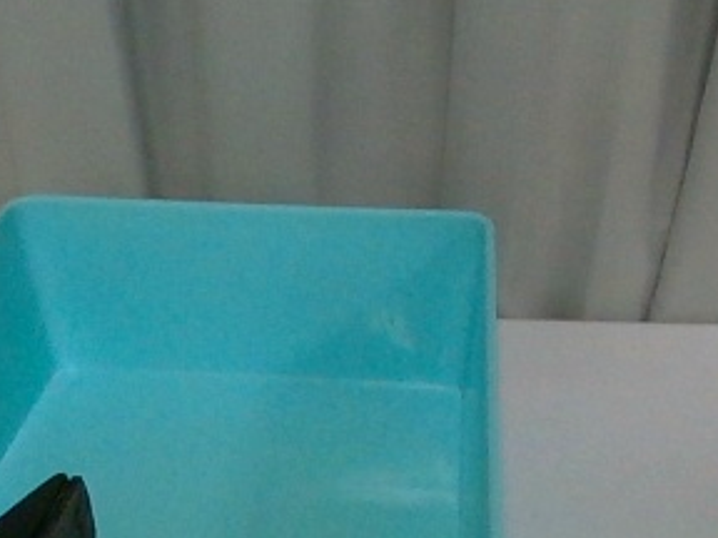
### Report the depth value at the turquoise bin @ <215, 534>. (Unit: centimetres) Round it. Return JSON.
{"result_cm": 44}

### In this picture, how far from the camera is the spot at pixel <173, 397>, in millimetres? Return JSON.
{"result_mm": 523}

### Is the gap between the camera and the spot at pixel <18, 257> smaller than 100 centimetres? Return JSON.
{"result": true}

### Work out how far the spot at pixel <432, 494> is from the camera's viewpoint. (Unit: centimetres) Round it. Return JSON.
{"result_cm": 46}

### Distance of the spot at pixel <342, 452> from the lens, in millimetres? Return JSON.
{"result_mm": 485}

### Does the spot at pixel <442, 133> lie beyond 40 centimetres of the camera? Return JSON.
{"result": true}

